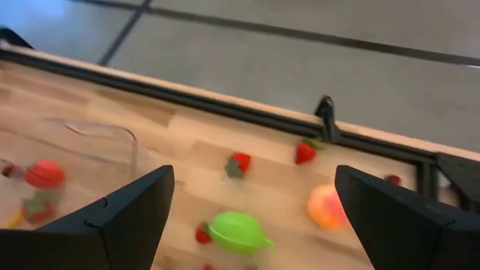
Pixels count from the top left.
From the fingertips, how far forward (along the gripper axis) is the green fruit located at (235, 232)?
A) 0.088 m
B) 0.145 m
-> B
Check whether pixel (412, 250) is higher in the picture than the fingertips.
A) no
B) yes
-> A
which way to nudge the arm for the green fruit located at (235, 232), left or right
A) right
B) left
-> B
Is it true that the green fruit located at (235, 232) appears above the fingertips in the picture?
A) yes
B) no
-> B
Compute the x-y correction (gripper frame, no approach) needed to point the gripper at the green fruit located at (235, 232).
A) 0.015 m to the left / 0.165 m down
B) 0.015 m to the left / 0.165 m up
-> A
